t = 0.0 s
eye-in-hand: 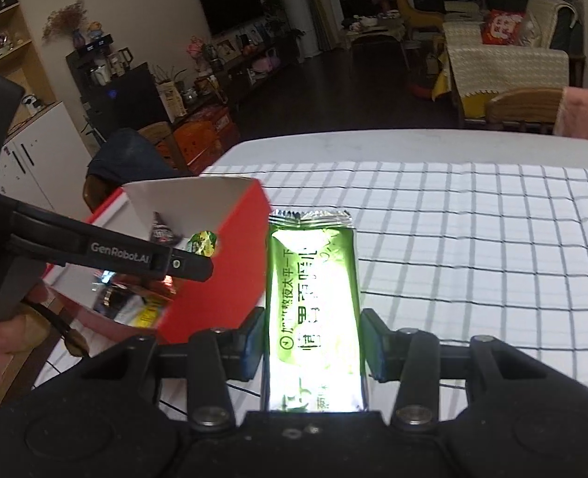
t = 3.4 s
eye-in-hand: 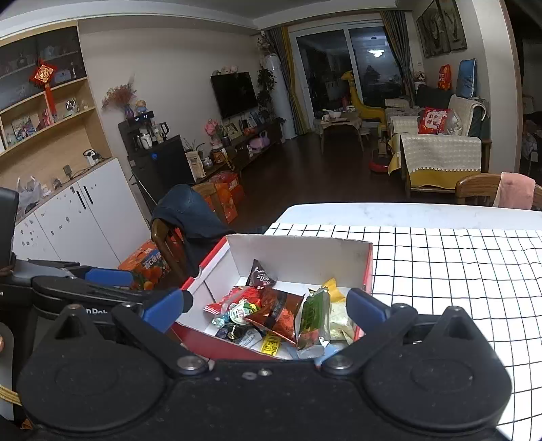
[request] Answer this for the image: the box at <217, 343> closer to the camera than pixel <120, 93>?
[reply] Yes.
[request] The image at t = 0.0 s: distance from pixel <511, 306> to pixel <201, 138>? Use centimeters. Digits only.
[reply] 220.4
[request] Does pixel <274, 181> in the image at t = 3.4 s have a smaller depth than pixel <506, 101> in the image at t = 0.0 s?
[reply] No.
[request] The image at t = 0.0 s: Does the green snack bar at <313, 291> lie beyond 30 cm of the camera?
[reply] No.
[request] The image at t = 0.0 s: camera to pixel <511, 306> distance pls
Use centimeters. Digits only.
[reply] 29.1
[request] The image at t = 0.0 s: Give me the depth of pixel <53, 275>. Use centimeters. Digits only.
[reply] 40.3
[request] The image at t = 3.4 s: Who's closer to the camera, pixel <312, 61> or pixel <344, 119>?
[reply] pixel <344, 119>
